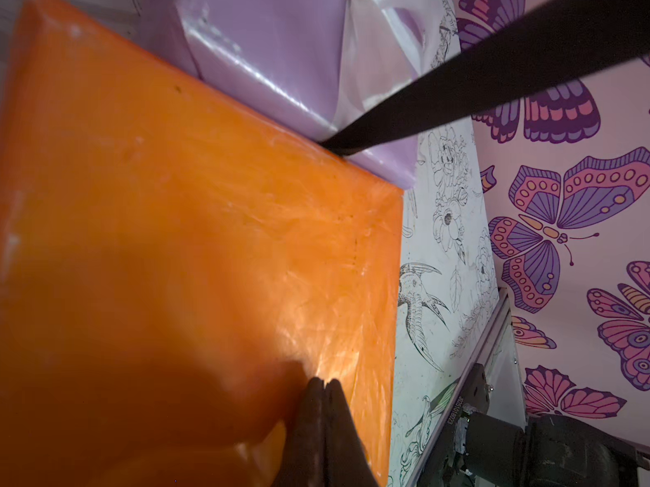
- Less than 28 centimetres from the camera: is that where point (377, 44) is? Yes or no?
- Yes.
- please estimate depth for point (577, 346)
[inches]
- 20.0 inches.
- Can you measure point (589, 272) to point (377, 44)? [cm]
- 55.5 centimetres.
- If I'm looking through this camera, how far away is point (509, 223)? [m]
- 0.520 metres.
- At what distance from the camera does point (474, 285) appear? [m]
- 0.439 metres.
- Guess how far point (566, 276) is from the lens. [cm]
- 48.8 centimetres.
